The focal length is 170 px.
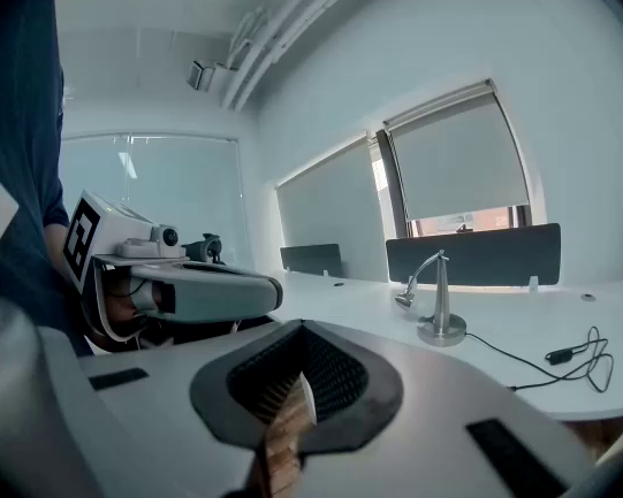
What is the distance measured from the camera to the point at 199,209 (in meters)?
1.463

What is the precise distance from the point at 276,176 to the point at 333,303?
1.339m

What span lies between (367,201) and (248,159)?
1.410m

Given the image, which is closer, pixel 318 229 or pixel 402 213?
pixel 402 213

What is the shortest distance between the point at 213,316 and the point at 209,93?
8.037ft

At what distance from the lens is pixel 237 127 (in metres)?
1.613

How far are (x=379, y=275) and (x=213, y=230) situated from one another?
1.515 metres

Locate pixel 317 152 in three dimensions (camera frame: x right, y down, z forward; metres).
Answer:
(0.046, -0.747, 1.230)

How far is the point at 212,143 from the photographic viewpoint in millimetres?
1482

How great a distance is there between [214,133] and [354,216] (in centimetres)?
166.1

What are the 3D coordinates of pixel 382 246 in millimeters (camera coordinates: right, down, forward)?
(466, -12, 1091)

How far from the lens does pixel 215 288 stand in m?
0.089

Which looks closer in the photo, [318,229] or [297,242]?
[318,229]

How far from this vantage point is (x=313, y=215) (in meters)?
1.520

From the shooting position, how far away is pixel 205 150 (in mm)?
1447

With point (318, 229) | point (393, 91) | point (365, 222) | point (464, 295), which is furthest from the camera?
point (318, 229)

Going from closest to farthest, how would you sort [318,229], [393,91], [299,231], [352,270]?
1. [393,91]
2. [352,270]
3. [318,229]
4. [299,231]

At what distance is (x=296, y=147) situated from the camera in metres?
1.344

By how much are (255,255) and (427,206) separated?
1591 millimetres

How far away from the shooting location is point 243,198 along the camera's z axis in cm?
171.3

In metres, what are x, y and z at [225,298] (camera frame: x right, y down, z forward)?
(-0.049, 0.028, 0.091)

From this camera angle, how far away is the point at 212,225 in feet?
5.058

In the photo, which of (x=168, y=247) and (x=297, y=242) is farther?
(x=297, y=242)
